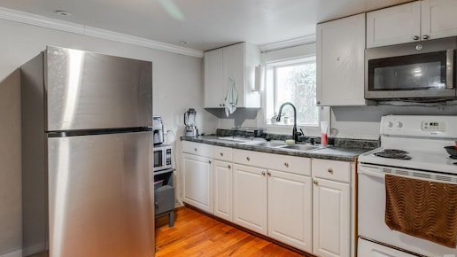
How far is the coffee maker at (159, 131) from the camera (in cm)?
319.3
